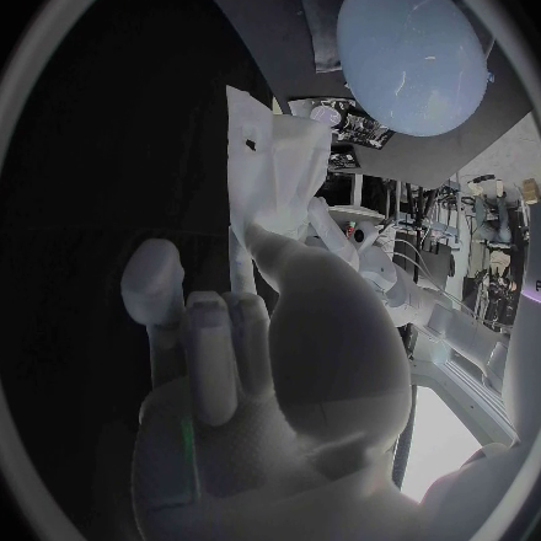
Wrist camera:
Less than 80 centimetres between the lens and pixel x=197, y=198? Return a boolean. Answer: True
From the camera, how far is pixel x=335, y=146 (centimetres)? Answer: 49.8 centimetres
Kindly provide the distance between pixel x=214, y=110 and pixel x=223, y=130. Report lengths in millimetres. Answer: 77 millimetres
